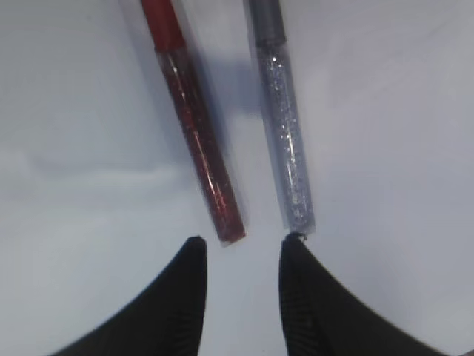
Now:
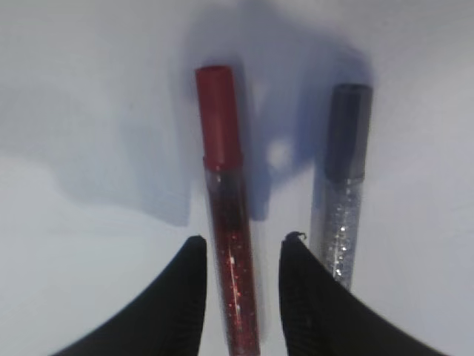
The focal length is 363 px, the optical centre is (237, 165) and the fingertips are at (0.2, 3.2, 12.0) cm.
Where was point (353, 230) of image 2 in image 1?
[293, 102]
